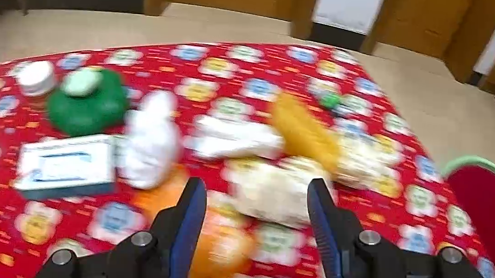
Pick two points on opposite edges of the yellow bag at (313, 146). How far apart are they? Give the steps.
Actual span ≈ 7.8 cm
Endpoints: (271, 104), (337, 170)
Apparent span = √((337 − 271)² + (170 − 104)²) = 93 px
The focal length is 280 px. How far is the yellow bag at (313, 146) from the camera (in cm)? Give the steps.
Distance = focal length × actual span / apparent span = 280 × 7.8 / 93 = 23.5 cm
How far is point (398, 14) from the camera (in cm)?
169.1
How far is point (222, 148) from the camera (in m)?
0.236
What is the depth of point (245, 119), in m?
0.290
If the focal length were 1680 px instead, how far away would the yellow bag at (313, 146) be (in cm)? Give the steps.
Distance = focal length × actual span / apparent span = 1680 × 7.8 / 93 = 140.9 cm
